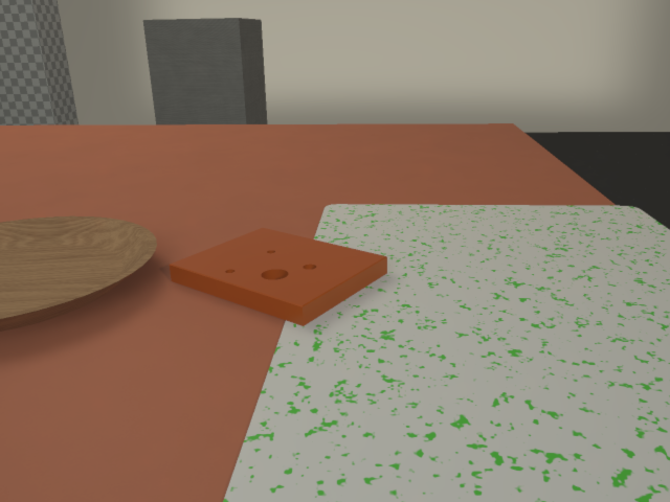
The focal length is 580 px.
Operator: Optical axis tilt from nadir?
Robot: 69°
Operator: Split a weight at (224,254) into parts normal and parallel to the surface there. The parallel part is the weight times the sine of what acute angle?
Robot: 0°
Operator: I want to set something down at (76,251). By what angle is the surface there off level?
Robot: 0°
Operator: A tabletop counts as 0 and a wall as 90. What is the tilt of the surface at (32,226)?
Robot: 37°
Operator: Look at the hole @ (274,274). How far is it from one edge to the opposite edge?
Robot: 13 millimetres
